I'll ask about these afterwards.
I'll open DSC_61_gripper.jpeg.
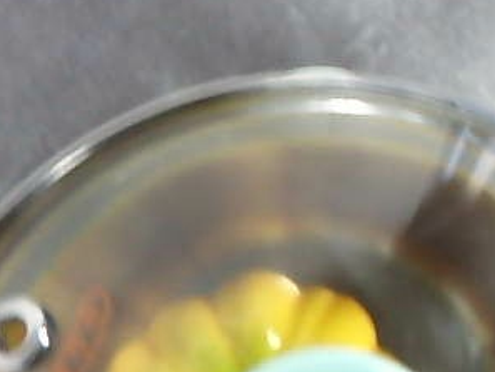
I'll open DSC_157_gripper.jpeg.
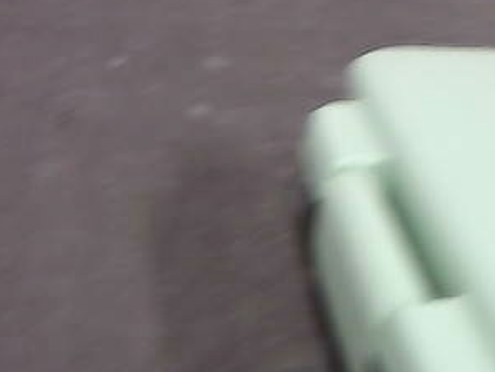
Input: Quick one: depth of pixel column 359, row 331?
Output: ~0.232 meters.
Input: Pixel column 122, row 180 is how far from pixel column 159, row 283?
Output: ~0.084 meters.
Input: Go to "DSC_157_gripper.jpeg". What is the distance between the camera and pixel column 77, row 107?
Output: ~0.467 meters.
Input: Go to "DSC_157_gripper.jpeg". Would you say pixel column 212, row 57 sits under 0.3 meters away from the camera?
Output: No.
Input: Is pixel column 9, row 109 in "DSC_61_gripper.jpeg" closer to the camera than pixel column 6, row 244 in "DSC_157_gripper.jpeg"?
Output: Yes.
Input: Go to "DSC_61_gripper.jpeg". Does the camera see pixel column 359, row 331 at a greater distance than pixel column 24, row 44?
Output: No.
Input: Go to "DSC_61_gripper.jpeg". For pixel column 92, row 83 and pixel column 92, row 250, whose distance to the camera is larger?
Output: Pixel column 92, row 83.
